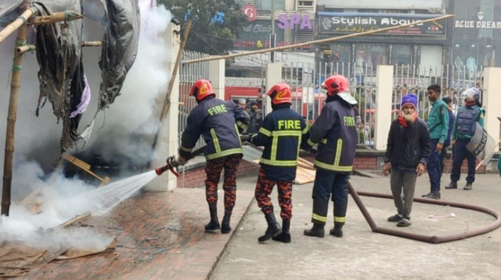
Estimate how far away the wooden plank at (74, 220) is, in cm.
737.1
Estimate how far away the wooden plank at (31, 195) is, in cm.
767.4
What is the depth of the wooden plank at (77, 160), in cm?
875.0
